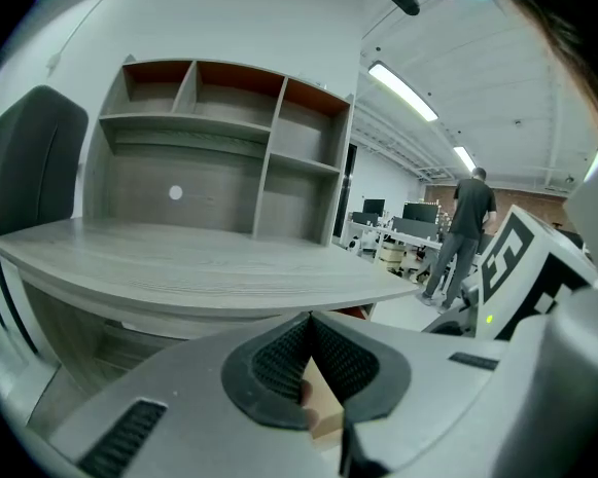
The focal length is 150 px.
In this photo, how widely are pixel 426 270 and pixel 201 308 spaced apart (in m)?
3.073

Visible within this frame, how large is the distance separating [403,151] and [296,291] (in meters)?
4.426

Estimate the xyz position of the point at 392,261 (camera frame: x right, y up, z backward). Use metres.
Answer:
(1.692, -0.418, -2.533)

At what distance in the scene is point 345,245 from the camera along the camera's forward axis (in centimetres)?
357.7

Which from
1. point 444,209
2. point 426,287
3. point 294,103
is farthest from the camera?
point 444,209

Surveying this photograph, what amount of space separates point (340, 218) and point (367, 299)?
135.72 inches

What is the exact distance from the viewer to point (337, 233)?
3.600m

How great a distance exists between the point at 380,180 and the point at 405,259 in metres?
2.114

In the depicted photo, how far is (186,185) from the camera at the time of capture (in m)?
0.468

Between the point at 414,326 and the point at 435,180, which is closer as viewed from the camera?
the point at 414,326

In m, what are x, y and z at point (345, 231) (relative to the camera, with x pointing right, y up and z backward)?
(1.082, 0.168, -3.528)

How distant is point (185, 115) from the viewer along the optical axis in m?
0.312

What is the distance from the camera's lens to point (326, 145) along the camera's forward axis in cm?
57.9

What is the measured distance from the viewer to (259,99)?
0.459m

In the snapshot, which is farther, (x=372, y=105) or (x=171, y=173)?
(x=372, y=105)

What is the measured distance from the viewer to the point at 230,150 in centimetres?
47.7

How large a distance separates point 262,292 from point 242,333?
134mm

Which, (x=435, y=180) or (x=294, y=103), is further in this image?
(x=435, y=180)

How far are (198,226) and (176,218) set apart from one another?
0.087 metres

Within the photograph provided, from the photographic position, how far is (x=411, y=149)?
266.0 centimetres

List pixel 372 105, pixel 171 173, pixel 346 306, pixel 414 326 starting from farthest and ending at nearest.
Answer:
pixel 372 105 → pixel 414 326 → pixel 171 173 → pixel 346 306

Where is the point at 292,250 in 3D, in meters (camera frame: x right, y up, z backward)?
(-0.017, -0.032, -0.432)

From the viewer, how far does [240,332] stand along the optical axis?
7.1 cm
